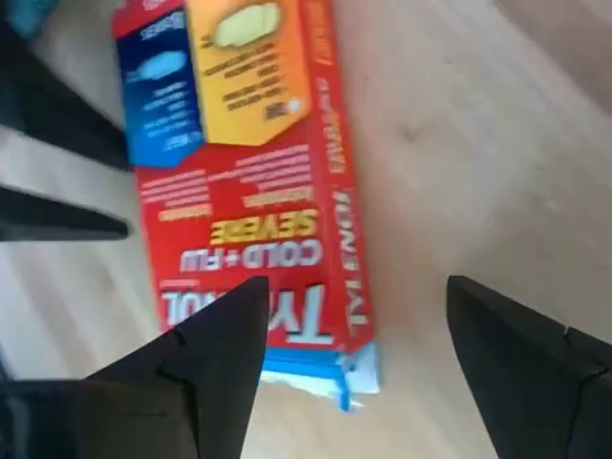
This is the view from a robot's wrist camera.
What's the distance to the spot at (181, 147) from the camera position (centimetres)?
12.8 centimetres
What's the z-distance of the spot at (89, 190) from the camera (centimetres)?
19.2 centimetres
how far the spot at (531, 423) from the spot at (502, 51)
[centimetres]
7.8 centimetres
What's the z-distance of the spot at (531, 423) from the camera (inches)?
2.7 inches
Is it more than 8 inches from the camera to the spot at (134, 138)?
no
